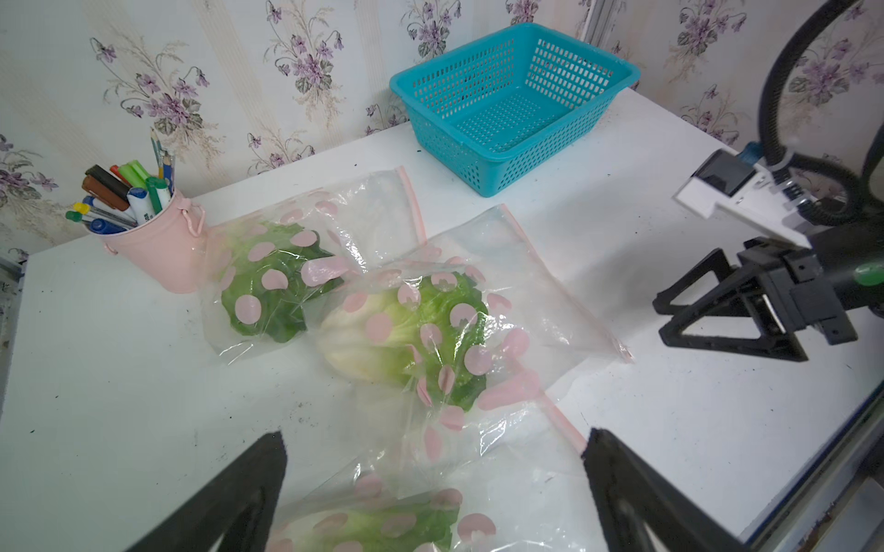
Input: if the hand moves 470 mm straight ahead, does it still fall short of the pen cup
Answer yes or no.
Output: no
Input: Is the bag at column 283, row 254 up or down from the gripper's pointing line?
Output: down
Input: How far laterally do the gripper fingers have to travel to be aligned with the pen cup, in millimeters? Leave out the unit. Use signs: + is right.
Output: -306
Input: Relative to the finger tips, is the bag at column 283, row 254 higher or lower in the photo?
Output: higher
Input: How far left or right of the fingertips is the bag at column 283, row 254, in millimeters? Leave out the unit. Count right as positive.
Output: -152
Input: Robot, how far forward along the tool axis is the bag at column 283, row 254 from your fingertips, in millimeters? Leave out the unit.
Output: 221
